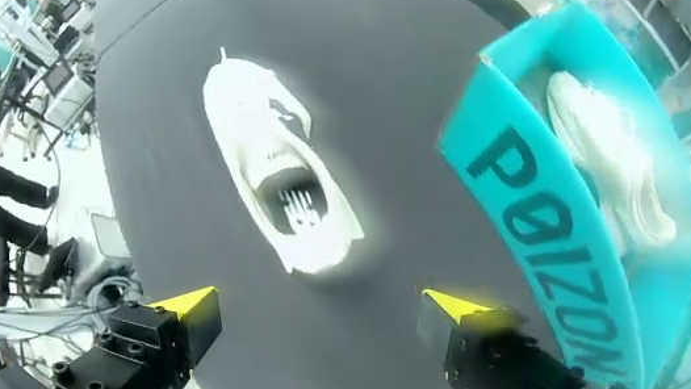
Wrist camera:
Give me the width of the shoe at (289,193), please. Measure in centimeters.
I'd estimate 7.6 centimeters.
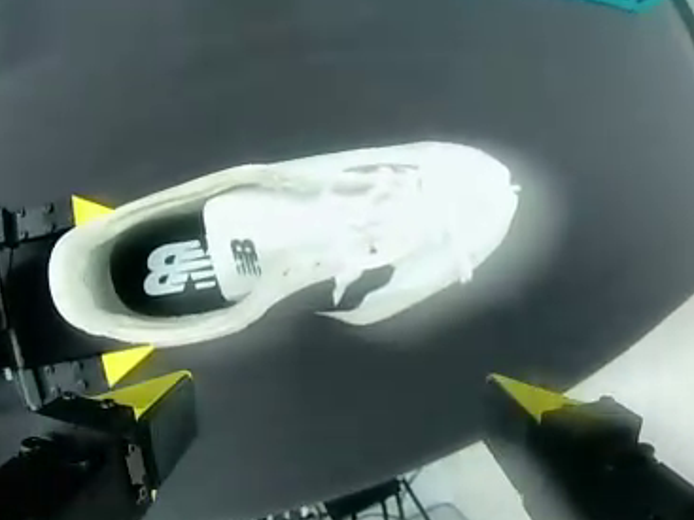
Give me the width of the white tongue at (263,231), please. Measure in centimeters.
I'd estimate 5.7 centimeters.
